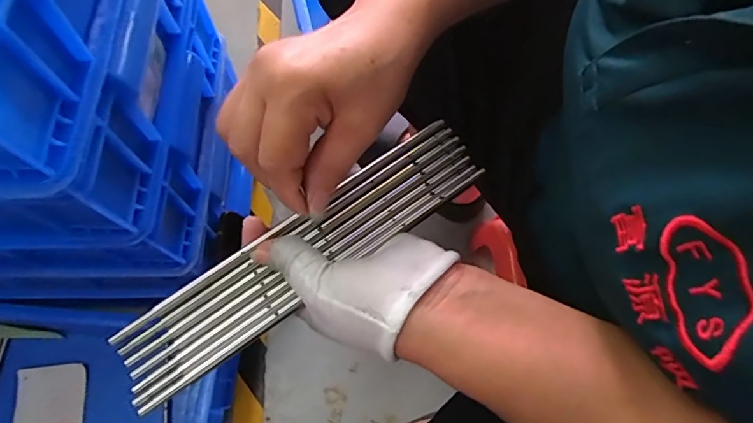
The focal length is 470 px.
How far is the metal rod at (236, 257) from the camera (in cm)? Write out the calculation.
Edge pixels: (109, 340), (443, 124)
True span ≈ 25.9 cm
Span in the image = √((443 - 109)² + (340 - 124)²) = 398 px
Distance = focal length × true span / span in the image = 470 × 25.9 / 398 = 30.6 cm
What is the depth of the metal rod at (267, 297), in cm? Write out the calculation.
Edge pixels: (131, 389), (469, 157)
True span ≈ 25.3 cm
Span in the image = √((469 - 131)² + (389 - 157)²) = 410 px
Distance = focal length × true span / span in the image = 470 × 25.3 / 410 = 29.0 cm
